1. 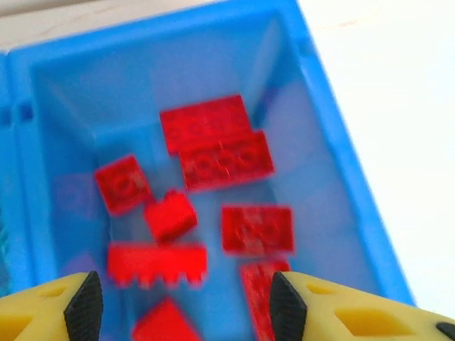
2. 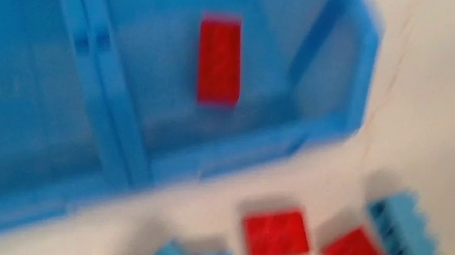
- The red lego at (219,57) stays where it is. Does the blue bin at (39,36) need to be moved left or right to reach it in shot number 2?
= right
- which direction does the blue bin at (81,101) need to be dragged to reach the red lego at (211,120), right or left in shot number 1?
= right
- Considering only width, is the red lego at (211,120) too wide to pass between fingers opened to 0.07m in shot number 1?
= No.
